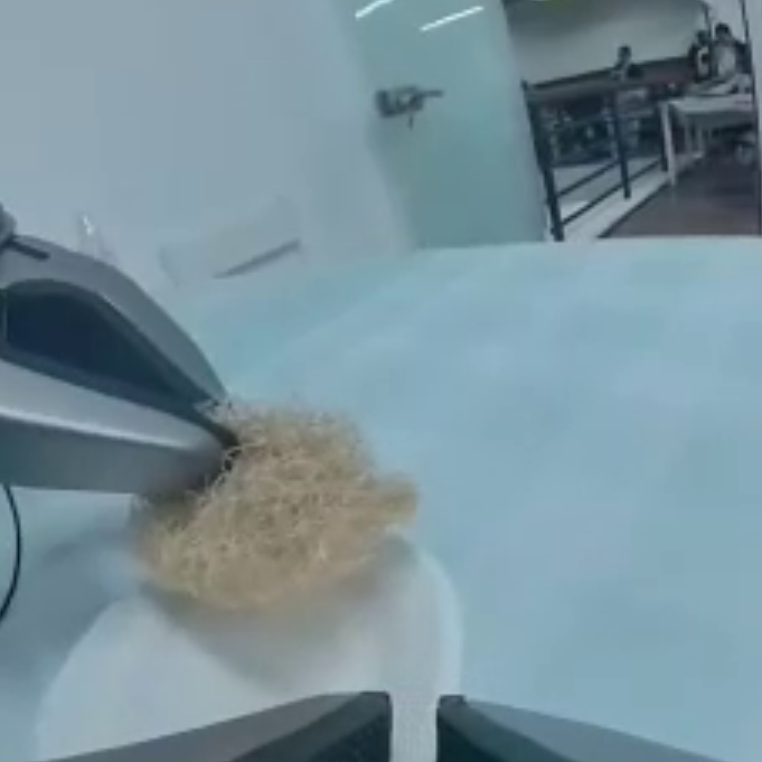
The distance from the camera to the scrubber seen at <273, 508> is 135 millimetres.
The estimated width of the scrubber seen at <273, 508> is 66 millimetres.
